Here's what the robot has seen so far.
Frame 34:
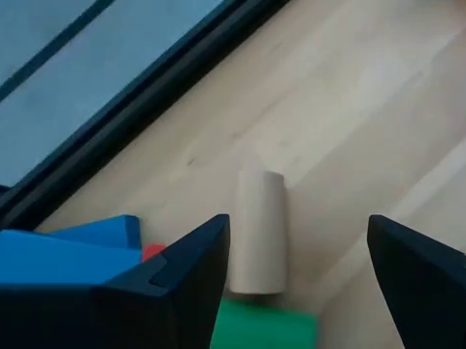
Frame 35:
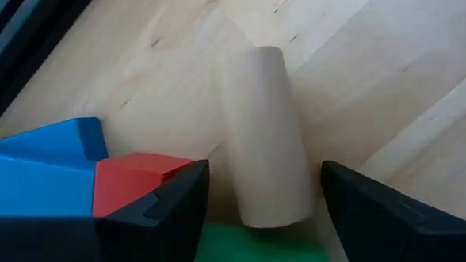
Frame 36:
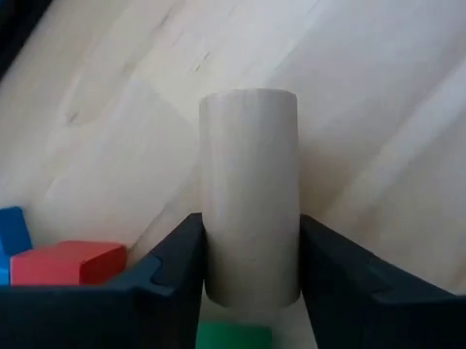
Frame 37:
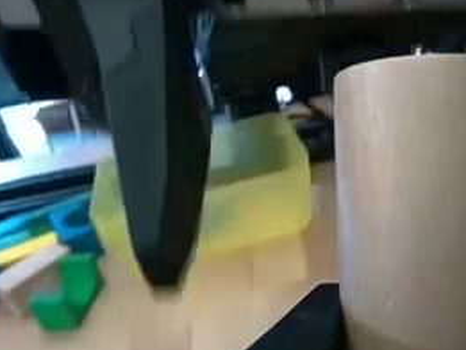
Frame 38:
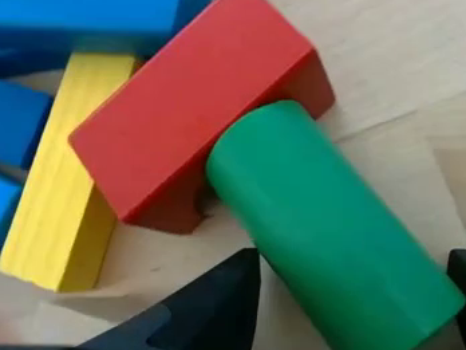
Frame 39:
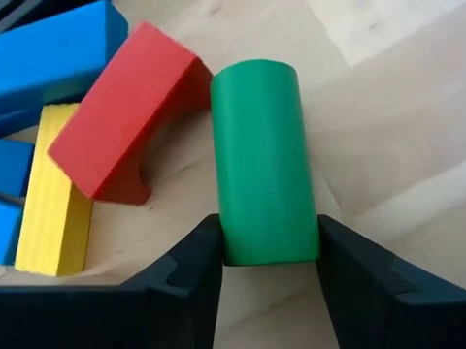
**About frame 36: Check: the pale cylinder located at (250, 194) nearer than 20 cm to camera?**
Yes

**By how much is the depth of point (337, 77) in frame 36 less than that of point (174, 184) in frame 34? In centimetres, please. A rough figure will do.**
9 cm

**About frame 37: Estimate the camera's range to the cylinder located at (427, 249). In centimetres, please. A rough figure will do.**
~8 cm

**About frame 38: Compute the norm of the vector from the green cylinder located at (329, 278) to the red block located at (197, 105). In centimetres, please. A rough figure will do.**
~5 cm

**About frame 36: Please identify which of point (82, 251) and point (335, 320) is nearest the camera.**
Point (335, 320)

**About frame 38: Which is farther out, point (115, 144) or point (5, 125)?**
Point (5, 125)

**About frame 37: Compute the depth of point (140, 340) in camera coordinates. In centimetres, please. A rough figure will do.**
~45 cm

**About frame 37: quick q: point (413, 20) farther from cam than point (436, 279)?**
Yes

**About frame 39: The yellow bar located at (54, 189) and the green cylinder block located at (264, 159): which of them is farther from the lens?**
The yellow bar

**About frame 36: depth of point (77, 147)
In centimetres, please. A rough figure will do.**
~13 cm

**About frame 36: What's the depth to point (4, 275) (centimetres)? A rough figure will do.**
~11 cm

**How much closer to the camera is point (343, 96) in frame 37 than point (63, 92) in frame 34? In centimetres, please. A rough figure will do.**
128 cm

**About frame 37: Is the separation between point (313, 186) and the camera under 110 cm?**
Yes

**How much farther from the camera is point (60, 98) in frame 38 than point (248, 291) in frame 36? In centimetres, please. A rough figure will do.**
6 cm

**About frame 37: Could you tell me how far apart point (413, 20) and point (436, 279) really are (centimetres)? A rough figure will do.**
~9 cm

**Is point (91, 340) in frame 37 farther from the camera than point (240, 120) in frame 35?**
Yes

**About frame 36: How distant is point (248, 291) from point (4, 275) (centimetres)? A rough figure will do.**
~9 cm

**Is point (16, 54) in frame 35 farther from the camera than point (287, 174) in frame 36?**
Yes

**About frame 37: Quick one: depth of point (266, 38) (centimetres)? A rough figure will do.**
~15 cm

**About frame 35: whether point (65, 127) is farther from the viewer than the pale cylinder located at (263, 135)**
Yes

